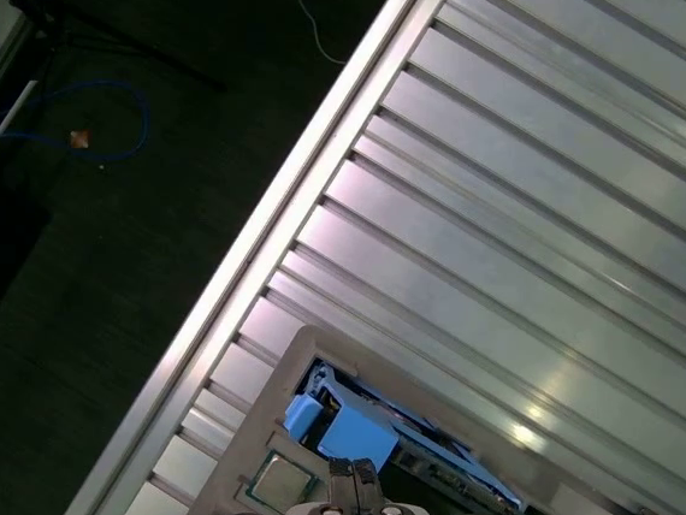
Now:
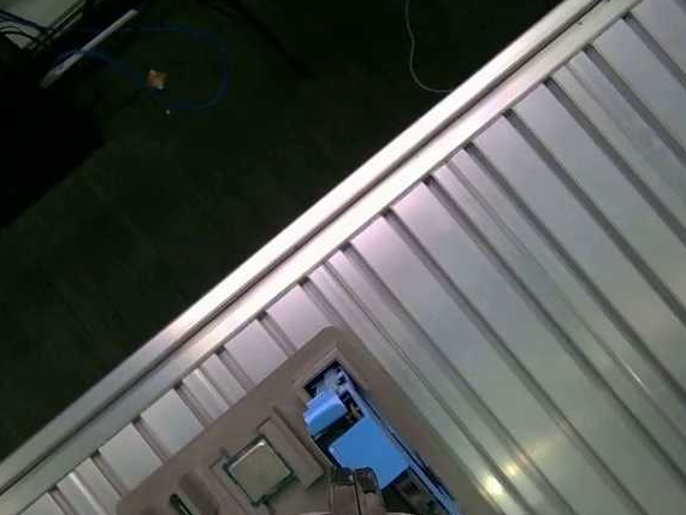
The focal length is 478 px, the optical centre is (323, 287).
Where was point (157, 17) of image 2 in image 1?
[60, 79]
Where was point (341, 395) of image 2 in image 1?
[318, 392]
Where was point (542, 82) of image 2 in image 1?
[429, 26]
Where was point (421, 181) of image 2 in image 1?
[346, 158]
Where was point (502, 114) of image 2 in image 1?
[401, 69]
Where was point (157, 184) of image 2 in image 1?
[114, 240]
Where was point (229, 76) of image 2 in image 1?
[148, 113]
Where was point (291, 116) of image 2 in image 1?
[221, 131]
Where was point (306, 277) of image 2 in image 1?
[266, 286]
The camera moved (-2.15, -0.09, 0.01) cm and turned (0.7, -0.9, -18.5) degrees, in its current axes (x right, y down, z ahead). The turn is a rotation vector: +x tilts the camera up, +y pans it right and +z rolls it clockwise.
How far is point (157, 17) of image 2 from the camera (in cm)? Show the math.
Same point in image 1: (60, 79)
Lens distortion: small
Without the rotation = (60, 79) rotated by (-0.7, 0.9, 18.5) degrees = (148, 17)
Shift in x = 148 - 157 = -9 px, too small to triangulate
Estimated depth ~ 120.0 cm
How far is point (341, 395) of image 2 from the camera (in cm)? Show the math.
Same point in image 1: (318, 392)
Lens distortion: small
Without the rotation = (318, 392) rotated by (-0.7, 0.9, 18.5) degrees = (291, 392)
Shift in x = 291 - 341 = -50 px
Pixels from centre = 291 - 323 = -32 px
Depth = (focal length * move right - pixels from centre * move ahead) / shift = (478 * (-2.15) - (-32) * 0.01) / (-50) = (-1027.7 - (-0.32)) / (-50) = -1027.38 / (-50) = 20.5 cm
